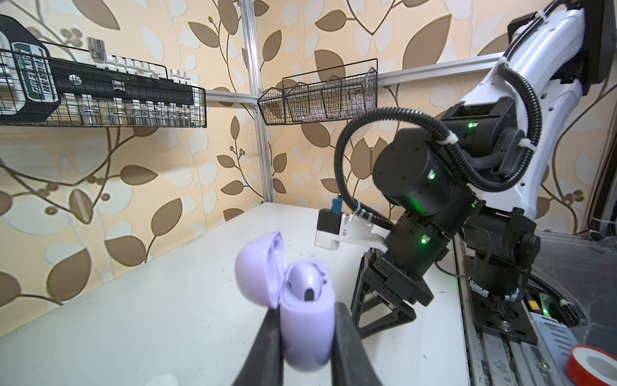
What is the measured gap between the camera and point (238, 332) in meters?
0.349

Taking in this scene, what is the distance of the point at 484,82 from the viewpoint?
0.285 meters

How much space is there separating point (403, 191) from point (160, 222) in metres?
0.665

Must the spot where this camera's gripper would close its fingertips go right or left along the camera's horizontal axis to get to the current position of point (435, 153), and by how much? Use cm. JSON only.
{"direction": "right", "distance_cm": 11.7}

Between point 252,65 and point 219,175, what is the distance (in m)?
0.434

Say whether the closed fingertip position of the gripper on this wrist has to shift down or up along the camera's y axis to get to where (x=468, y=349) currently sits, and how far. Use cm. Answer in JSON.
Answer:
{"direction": "down", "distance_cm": 15.4}

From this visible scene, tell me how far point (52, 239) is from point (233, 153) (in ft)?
1.654

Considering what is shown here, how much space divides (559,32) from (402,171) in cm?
27.9

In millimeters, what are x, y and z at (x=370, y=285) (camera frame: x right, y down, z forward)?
(74, 103, 255)

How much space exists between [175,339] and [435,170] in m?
0.433

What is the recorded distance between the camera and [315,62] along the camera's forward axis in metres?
0.752

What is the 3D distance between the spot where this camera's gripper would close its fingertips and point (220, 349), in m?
0.313

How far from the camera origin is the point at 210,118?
728mm

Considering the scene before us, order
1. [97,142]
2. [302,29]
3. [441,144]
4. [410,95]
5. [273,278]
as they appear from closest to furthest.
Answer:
[273,278] < [441,144] < [97,142] < [410,95] < [302,29]

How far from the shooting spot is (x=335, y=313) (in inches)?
3.07

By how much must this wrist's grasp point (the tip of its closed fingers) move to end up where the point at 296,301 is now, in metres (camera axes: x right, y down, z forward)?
(-0.004, -0.014, -0.019)

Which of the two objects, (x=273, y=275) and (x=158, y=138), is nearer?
(x=273, y=275)

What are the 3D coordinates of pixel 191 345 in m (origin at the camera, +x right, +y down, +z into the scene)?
(-0.181, 0.222, 0.333)

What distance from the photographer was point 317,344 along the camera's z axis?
6.9 centimetres

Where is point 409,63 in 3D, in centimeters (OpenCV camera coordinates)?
(29.0, -34.5, 61.5)

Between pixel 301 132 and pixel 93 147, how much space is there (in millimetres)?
602

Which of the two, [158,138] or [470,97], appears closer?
[470,97]

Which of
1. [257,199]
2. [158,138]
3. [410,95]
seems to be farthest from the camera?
[257,199]

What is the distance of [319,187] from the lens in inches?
34.44

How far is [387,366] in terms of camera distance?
28.4cm

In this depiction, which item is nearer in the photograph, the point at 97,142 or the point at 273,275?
the point at 273,275

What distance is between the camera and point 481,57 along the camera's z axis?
0.520 metres
